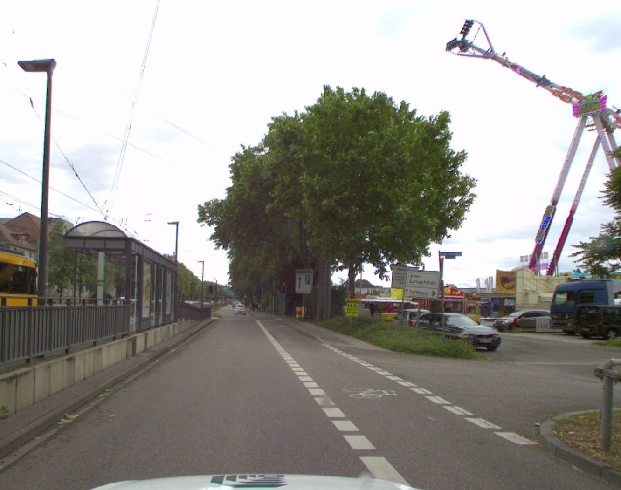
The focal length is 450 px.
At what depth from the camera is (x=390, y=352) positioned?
1566cm

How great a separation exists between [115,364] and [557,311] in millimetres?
30201

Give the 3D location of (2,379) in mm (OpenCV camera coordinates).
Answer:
(-3617, 1535, 4672)

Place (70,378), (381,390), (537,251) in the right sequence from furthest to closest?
1. (537,251)
2. (381,390)
3. (70,378)

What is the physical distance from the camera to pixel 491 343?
18.5 meters

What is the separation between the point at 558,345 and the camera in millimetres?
21759

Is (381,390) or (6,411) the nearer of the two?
(6,411)

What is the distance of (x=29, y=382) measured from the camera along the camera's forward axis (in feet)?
17.6

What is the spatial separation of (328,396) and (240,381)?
1.97 meters

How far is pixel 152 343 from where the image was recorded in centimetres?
1350

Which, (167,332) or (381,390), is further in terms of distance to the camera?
(167,332)

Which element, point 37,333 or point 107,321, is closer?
point 37,333

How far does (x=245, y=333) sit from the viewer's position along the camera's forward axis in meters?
22.3

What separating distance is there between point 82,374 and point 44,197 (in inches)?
122

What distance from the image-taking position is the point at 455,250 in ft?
56.6

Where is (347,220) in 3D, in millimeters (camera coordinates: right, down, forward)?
(1494, -1024, 21300)

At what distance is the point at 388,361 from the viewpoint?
12410 mm

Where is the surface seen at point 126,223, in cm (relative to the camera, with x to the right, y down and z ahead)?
(-1323, -154, 3097)

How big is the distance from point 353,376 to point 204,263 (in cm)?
2731

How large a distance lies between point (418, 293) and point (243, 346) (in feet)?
21.6

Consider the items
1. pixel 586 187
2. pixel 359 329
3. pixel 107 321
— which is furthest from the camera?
pixel 586 187

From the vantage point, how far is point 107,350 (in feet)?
28.8

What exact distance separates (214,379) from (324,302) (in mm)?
26008
